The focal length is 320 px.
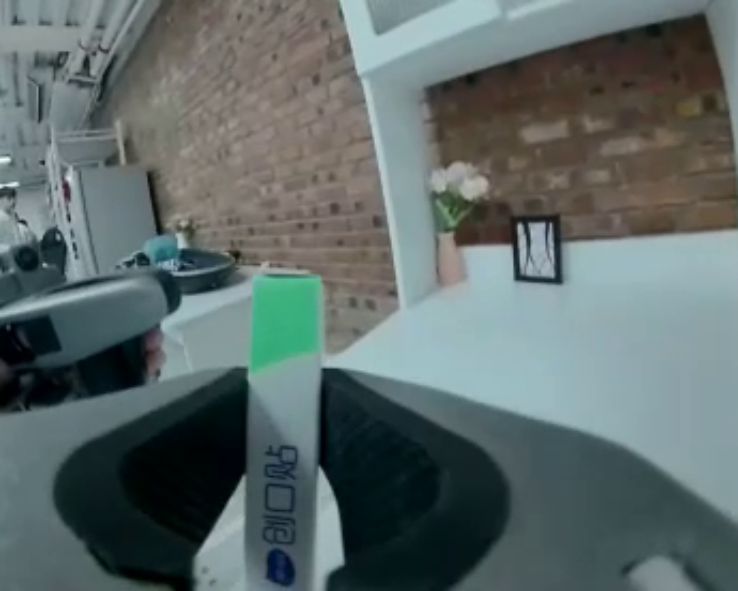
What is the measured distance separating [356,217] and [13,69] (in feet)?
13.910

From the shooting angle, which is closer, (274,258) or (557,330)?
(557,330)

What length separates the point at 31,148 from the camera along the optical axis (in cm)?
325.9

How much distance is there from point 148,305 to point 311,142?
1.165 metres

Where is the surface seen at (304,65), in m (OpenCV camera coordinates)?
(-0.212, -0.863, 1.009)

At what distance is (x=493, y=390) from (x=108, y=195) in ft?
8.462

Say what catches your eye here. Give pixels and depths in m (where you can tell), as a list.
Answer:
- vase (446, 243): 0.845 m
- tabletop (672, 362)
- small box (283, 482): 0.107 m

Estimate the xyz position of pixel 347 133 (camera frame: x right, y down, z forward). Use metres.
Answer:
(-0.058, -0.553, 1.033)

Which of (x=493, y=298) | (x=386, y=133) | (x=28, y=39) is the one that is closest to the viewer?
(x=386, y=133)

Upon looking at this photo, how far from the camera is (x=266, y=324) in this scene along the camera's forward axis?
10.7 cm

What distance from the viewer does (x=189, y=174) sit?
174.4 centimetres

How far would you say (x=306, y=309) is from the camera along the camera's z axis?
0.109m

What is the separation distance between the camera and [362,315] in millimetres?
1299

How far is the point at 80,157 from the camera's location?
2199 millimetres

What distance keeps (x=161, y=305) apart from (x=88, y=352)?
0.049 m

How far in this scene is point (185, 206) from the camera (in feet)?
6.223

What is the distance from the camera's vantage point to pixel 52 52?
5.402 ft

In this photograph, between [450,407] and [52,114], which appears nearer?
[450,407]
